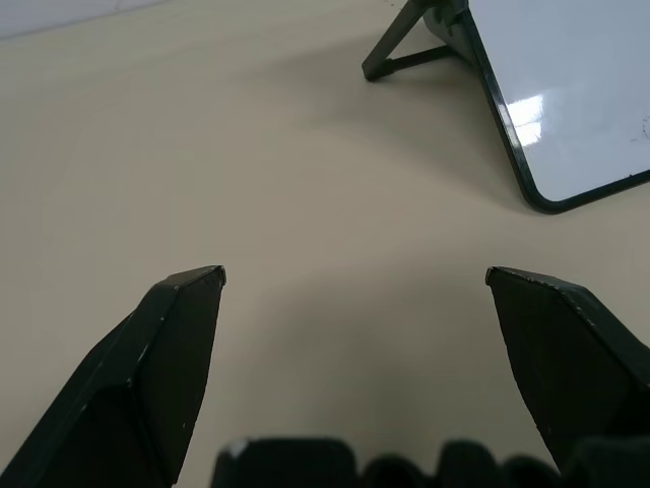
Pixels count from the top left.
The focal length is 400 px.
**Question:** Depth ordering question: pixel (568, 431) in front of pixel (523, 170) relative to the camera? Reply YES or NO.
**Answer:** YES

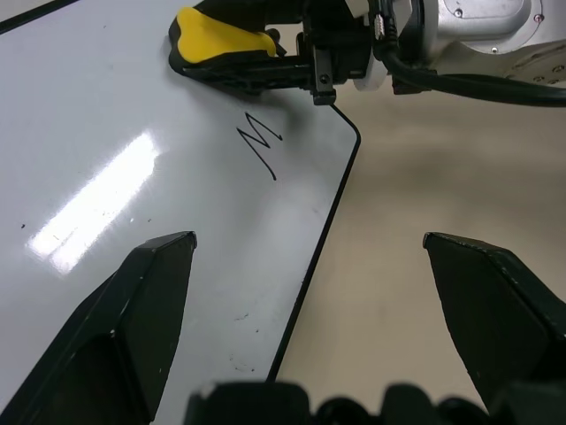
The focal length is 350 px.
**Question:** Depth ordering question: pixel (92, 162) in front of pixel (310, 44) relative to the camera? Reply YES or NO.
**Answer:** YES

